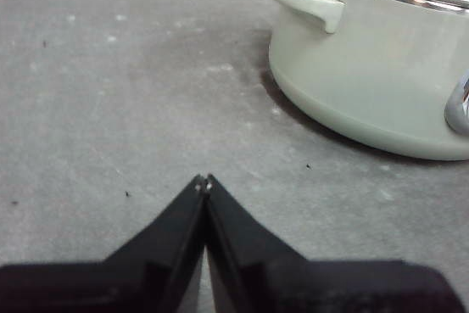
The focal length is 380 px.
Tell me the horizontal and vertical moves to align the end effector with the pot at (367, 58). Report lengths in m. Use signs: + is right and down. 0.12, -0.01
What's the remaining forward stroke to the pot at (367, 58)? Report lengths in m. 0.17
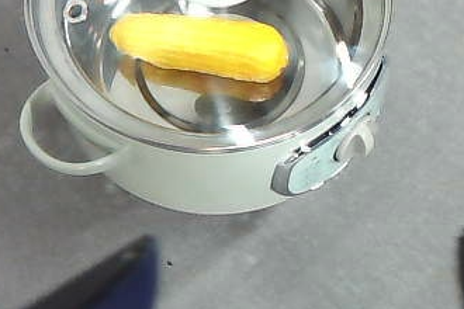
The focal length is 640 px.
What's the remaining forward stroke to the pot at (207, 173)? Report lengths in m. 0.25
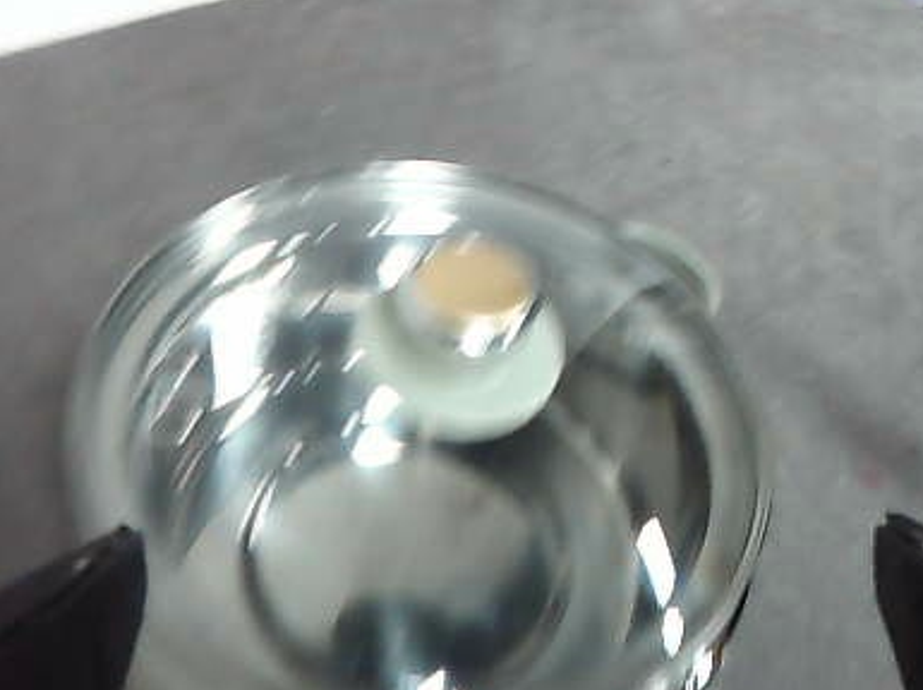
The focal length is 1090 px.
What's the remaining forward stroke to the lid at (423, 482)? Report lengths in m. 0.34
